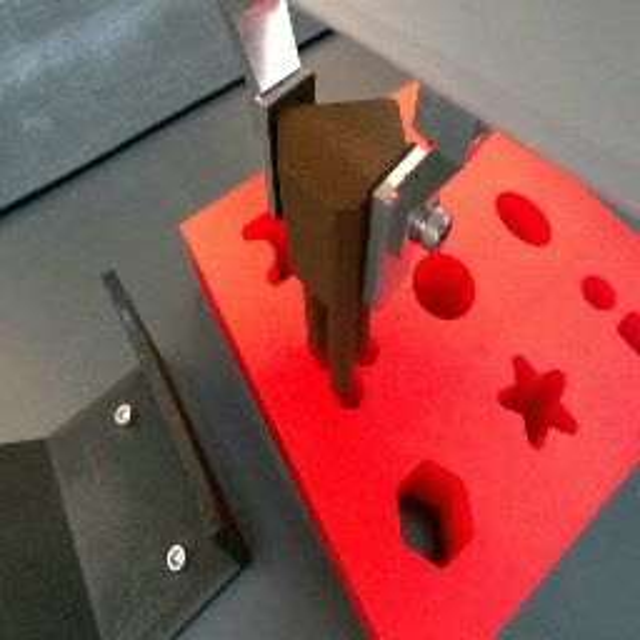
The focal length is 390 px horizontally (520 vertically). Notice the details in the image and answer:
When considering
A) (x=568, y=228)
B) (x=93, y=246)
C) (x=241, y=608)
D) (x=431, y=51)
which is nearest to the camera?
(x=431, y=51)

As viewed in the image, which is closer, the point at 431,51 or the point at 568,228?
the point at 431,51

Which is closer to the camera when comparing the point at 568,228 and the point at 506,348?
the point at 506,348

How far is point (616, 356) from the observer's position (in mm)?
201

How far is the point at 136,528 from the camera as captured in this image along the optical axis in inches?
8.35

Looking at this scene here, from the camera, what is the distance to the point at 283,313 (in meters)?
0.217

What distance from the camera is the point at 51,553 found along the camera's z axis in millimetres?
200

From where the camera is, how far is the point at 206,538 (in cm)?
20.9

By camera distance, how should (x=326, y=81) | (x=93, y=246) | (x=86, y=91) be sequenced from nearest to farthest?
(x=93, y=246)
(x=86, y=91)
(x=326, y=81)

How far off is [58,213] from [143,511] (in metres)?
0.212

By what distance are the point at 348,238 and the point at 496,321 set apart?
5.04 inches

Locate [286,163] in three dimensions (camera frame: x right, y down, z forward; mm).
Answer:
(-8, -37, 124)

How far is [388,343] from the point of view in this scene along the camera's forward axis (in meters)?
0.207

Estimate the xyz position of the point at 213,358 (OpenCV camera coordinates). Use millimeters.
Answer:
(-66, 20, 261)

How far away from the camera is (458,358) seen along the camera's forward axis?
0.665 feet

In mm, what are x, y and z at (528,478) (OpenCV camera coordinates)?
(99, 55, 177)

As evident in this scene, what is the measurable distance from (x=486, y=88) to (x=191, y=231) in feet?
0.675

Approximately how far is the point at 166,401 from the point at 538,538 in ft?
0.575

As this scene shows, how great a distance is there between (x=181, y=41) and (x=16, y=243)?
19.2 cm

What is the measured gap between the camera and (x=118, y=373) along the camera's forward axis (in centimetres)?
25.8

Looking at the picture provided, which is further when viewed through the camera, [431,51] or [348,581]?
[348,581]

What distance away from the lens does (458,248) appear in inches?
9.13

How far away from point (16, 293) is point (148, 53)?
0.189 meters
